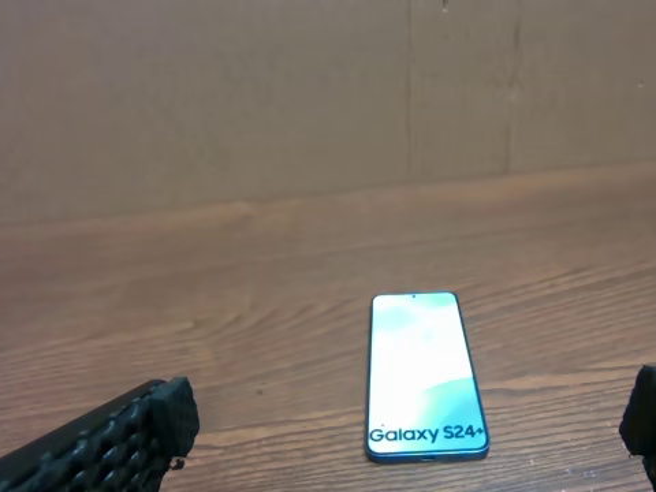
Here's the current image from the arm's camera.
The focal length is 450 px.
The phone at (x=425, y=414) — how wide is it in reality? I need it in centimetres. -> 7.3
